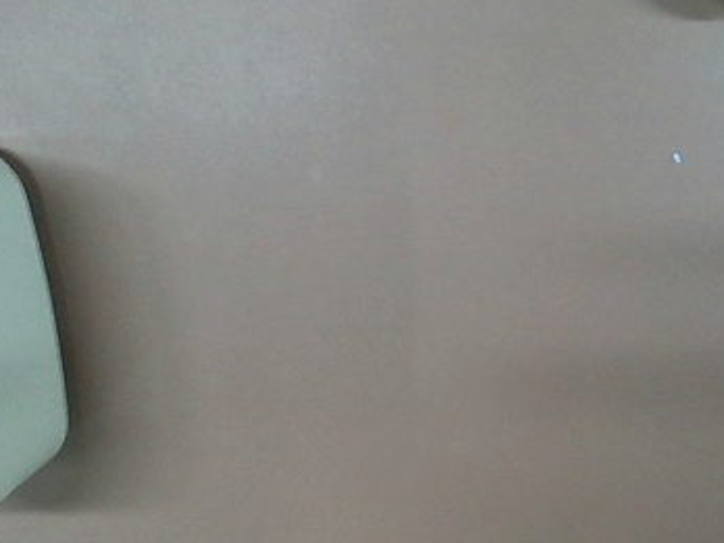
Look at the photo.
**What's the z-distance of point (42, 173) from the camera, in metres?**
That's 0.613 metres.

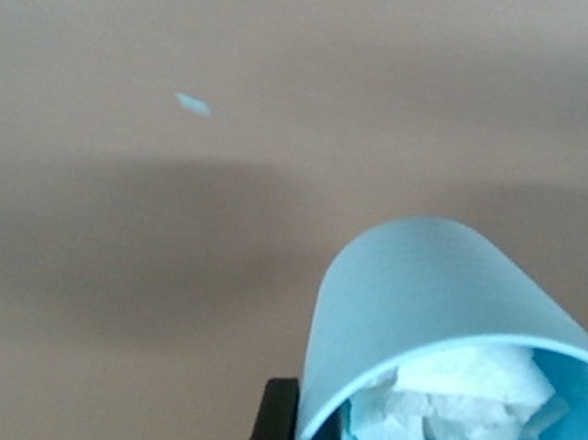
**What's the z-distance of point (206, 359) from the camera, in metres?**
That's 0.308 metres.

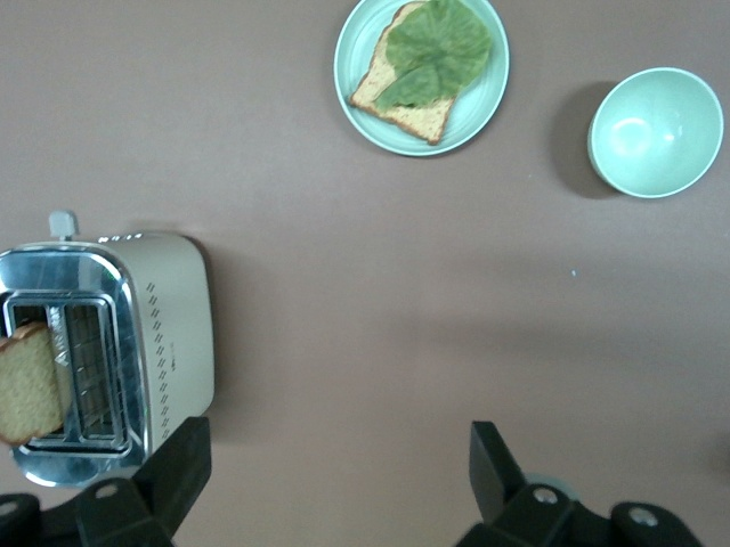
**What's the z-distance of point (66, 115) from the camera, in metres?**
That's 0.564 metres.

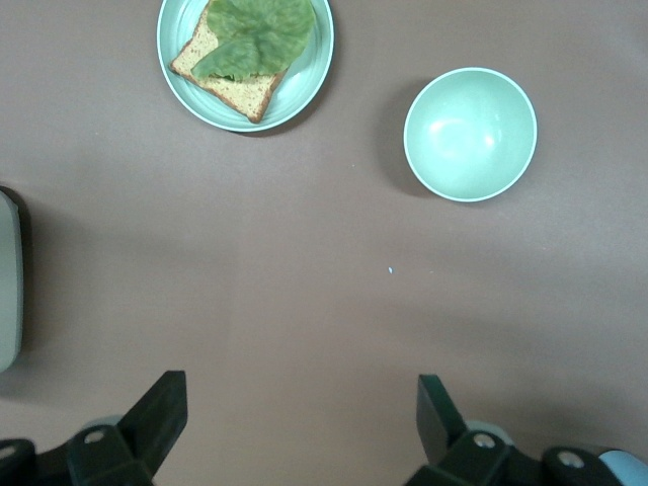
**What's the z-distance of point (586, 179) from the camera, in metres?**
That's 0.452 metres.

